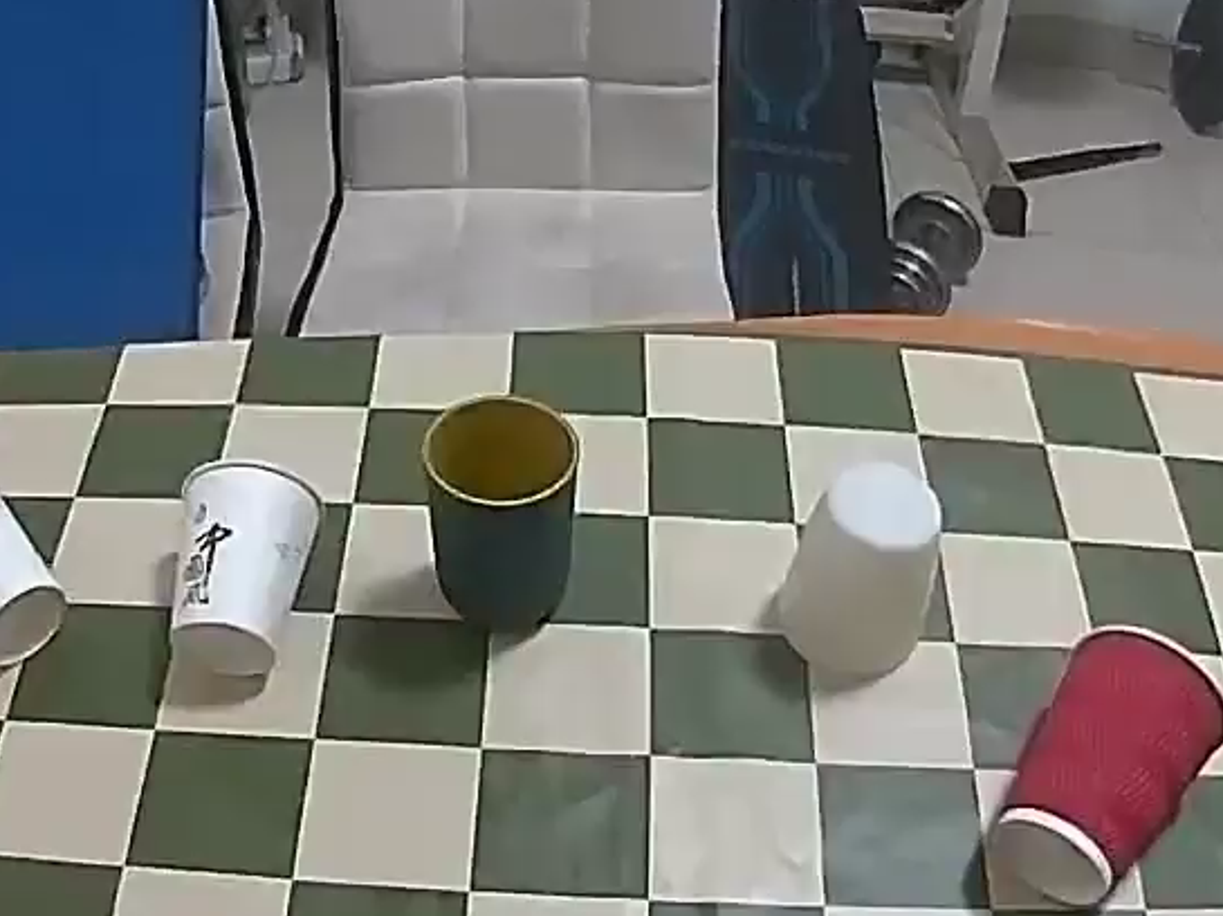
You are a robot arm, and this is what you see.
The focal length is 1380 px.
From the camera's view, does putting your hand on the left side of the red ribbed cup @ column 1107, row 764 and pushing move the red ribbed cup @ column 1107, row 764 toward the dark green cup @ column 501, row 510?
no
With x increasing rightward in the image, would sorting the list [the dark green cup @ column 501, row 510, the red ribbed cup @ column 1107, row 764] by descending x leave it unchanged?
no
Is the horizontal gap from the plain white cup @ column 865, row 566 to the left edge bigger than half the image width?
yes
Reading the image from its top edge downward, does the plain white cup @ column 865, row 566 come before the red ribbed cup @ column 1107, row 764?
yes
